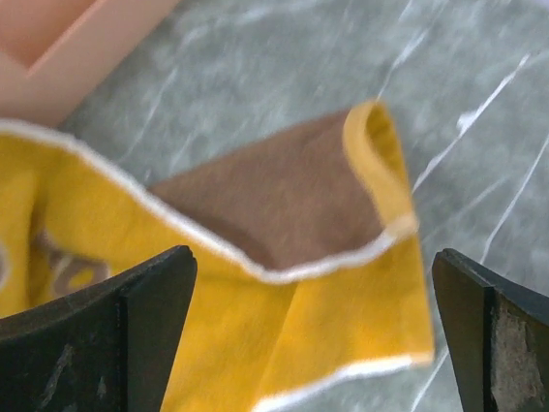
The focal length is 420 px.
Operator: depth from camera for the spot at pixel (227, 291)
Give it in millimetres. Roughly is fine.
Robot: 240 millimetres.
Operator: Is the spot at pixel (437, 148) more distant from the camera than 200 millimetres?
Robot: Yes.
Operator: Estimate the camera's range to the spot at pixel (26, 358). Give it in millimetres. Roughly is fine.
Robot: 73 millimetres.
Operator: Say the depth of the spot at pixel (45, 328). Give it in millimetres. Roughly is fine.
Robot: 82 millimetres.
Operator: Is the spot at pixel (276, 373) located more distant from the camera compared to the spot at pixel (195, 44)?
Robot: No.
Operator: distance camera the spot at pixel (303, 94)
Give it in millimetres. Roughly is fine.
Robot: 265 millimetres.
